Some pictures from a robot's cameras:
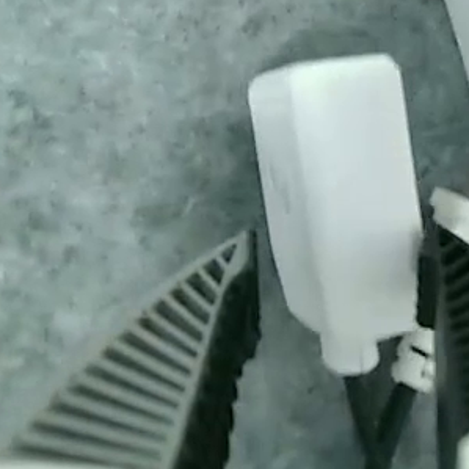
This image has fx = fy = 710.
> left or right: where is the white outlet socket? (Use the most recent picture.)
Right
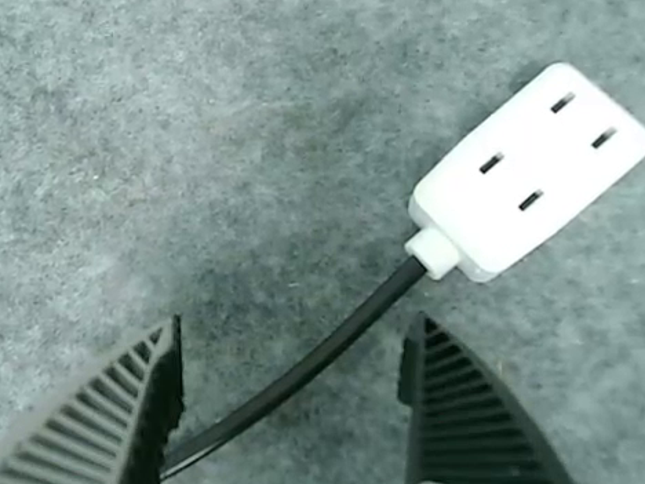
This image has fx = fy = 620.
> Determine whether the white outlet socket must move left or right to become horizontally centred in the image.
Left
